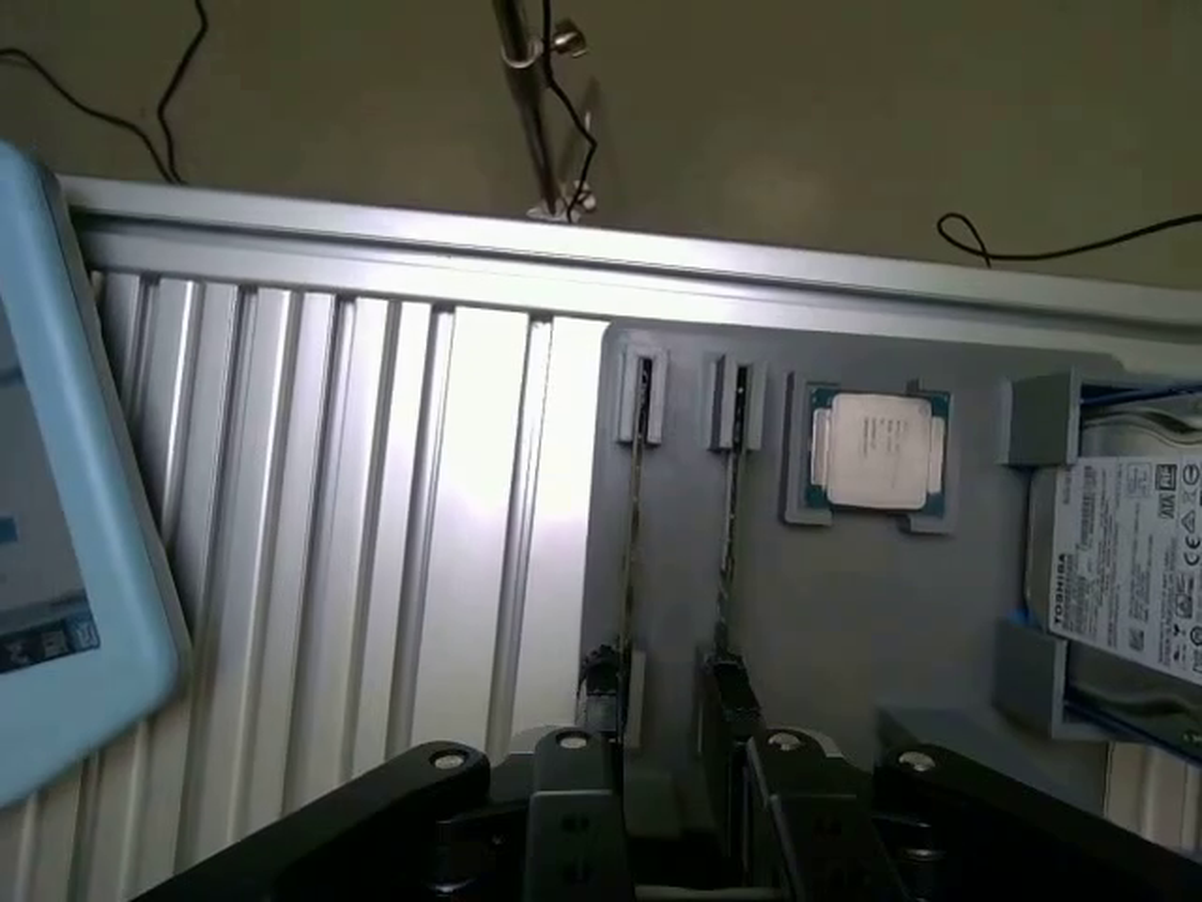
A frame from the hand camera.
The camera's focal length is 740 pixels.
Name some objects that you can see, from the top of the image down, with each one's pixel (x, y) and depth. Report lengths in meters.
- gray plastic tray: [834, 626]; 0.283 m
- light blue tablet: [92, 634]; 0.254 m

